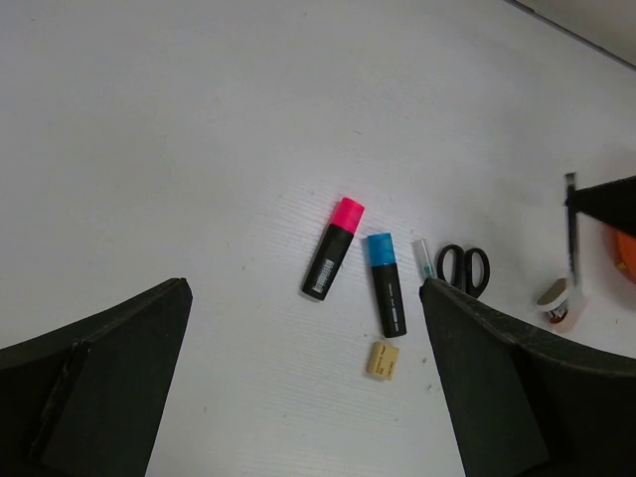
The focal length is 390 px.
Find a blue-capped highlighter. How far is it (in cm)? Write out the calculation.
Location: (381, 243)
Endpoints: (378, 235), (396, 336)
Size in pixels = √((396 − 378)² + (336 − 235)²) = 103 px
Actual size ≈ 10.2 cm
Distance from the camera = focal length × actual size / size in pixels = 390 × 10.2 / 103 = 38.6 cm
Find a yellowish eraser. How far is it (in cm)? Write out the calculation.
Location: (381, 367)
Endpoints: (378, 376), (387, 344)
Size in pixels = √((387 − 378)² + (376 − 344)²) = 33 px
Actual size ≈ 3.2 cm
Distance from the camera = focal length × actual size / size in pixels = 390 × 3.2 / 33 = 37.8 cm
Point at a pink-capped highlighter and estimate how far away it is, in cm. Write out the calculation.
Location: (339, 234)
Endpoints: (311, 296), (354, 201)
Size in pixels = √((354 − 311)² + (296 − 201)²) = 104 px
Actual size ≈ 10.3 cm
Distance from the camera = focal length × actual size / size in pixels = 390 × 10.3 / 104 = 38.6 cm
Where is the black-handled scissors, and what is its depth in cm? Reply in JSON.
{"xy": [462, 267], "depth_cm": 42.2}
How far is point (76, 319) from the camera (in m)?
0.318
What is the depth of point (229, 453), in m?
0.333
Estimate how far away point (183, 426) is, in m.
0.327
